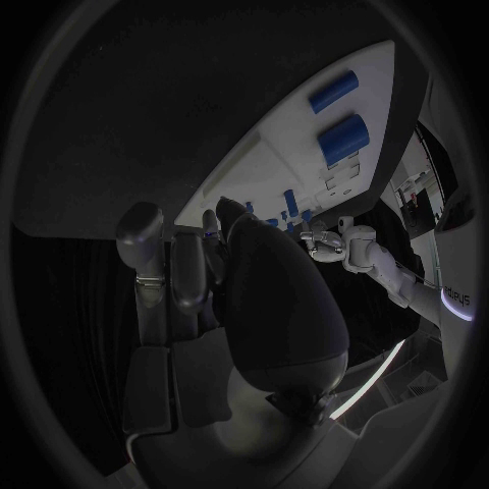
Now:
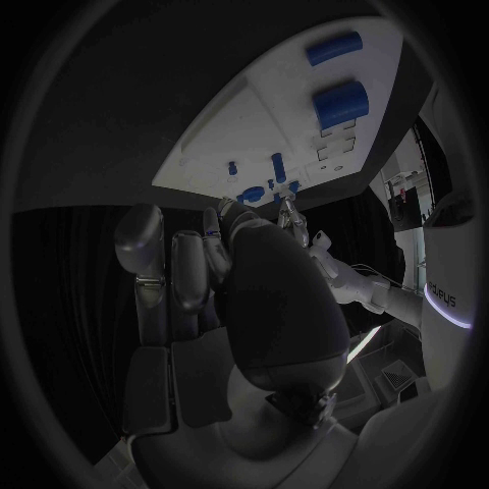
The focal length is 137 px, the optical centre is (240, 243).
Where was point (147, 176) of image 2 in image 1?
[170, 216]
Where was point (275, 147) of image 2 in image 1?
[287, 185]
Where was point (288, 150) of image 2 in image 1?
[299, 185]
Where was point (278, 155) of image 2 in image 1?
[290, 191]
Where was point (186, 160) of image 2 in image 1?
[207, 203]
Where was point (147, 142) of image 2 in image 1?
[171, 188]
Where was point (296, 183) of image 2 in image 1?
[308, 211]
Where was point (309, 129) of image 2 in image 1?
[316, 164]
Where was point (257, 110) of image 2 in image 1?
[269, 158]
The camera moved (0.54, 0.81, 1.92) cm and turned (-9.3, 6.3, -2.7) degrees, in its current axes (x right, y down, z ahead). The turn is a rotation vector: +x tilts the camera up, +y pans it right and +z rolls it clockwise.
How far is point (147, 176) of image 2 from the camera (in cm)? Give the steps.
Same point in image 1: (170, 216)
Lens distortion: too large to triangulate
Depth by eye ≈ 19.6 cm
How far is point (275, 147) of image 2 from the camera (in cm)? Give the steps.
Same point in image 1: (287, 185)
Lens distortion: too large to triangulate
Depth by eye ≈ 17.4 cm
